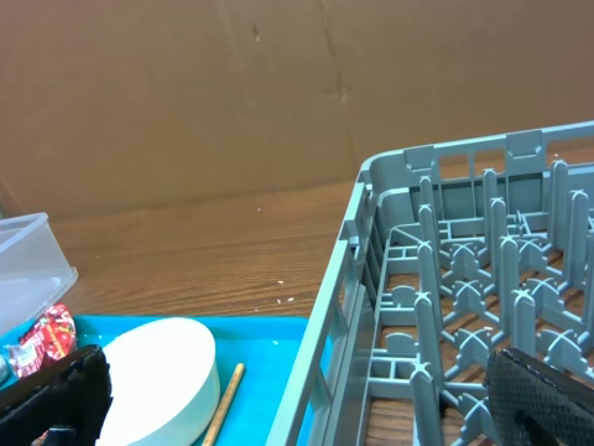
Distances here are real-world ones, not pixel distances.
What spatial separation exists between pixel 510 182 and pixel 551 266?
0.09 m

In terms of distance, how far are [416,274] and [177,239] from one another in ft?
1.24

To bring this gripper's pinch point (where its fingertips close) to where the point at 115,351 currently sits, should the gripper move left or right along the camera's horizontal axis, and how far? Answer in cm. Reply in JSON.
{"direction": "left", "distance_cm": 15.2}

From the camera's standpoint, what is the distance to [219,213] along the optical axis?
25.89 inches

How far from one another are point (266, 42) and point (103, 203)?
1.602 feet

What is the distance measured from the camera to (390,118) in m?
0.57

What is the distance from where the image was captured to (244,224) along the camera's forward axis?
599 millimetres

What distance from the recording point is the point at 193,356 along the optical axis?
0.31 metres

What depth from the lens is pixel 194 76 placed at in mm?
623

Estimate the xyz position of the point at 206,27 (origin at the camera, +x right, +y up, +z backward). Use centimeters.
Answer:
(-13.2, 28.4, -58.0)

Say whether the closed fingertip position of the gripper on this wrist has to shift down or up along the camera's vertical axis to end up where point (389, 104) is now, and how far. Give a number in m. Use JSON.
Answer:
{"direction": "up", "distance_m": 0.202}

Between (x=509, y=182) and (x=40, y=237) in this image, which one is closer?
(x=509, y=182)

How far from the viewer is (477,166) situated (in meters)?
0.40

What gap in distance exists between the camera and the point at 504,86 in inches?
20.32

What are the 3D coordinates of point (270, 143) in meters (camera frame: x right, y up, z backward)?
(-0.042, 0.128, -0.645)

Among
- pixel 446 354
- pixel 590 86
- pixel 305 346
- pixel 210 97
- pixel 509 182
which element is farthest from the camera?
pixel 210 97

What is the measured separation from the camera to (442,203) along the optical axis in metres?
0.42

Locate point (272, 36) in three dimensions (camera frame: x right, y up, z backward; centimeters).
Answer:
(-3.4, 26.2, -56.1)

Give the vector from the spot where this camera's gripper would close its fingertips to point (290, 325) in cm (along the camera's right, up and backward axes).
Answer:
(-0.6, -5.5, -25.8)

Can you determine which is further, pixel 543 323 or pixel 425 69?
pixel 425 69

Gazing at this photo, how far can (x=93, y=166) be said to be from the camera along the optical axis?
0.78 metres

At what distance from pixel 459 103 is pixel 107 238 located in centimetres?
60.7

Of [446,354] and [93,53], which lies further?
[93,53]

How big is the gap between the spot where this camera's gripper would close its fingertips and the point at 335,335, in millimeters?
159

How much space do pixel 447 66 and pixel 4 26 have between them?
0.73 meters

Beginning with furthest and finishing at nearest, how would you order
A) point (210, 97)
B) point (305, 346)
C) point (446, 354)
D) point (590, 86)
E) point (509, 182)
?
point (210, 97) → point (590, 86) → point (509, 182) → point (446, 354) → point (305, 346)

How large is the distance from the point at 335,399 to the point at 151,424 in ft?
0.41
